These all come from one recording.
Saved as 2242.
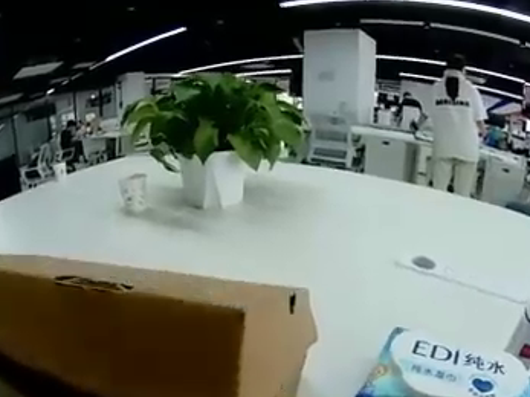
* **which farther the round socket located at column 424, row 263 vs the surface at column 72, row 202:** the surface at column 72, row 202
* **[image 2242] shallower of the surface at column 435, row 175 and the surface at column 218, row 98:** the surface at column 218, row 98
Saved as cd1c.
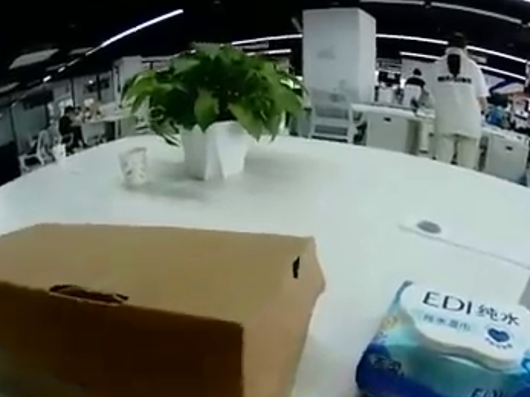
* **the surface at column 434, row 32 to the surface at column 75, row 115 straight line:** 6.87 meters
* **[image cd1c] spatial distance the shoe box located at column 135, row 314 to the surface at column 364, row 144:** 3.28 meters
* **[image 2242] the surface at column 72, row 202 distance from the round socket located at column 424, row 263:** 0.97 meters
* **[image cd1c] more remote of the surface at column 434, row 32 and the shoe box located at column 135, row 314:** the surface at column 434, row 32
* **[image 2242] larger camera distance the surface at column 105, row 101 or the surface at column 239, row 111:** the surface at column 105, row 101
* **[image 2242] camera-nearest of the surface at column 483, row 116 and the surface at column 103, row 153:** the surface at column 483, row 116
